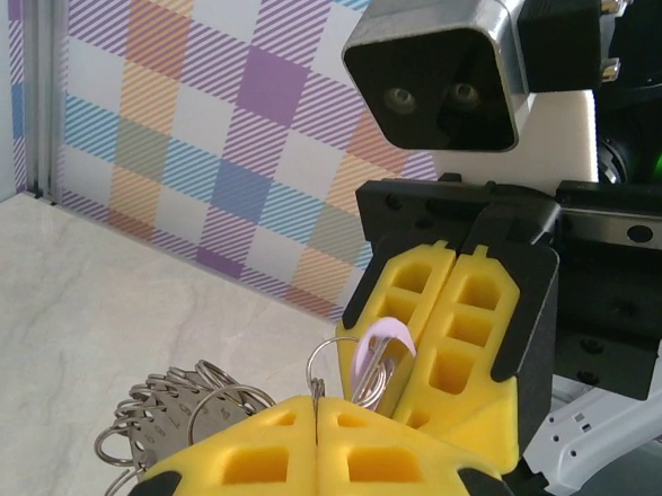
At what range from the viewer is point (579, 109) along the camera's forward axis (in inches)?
4.96

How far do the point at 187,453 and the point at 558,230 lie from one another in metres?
0.120

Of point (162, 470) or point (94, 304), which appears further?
point (94, 304)

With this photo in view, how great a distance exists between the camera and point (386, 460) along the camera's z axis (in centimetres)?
7.2

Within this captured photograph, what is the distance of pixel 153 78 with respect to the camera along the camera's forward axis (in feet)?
2.128

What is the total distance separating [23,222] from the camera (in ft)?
2.126

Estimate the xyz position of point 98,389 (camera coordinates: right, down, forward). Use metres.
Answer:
(-0.265, 0.161, 0.488)

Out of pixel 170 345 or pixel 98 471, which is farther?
pixel 170 345

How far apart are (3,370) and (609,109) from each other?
0.581 metres

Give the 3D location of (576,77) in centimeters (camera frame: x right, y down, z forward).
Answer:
(6.0, -4.2, 11.0)

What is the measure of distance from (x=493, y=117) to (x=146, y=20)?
2.114 feet

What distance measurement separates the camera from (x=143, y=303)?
614mm

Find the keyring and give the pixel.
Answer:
[179, 406]

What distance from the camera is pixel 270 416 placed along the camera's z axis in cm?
8.0

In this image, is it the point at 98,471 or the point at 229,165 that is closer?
the point at 98,471

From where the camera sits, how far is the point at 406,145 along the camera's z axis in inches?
5.50

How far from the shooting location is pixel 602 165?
174mm

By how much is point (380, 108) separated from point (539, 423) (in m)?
0.102
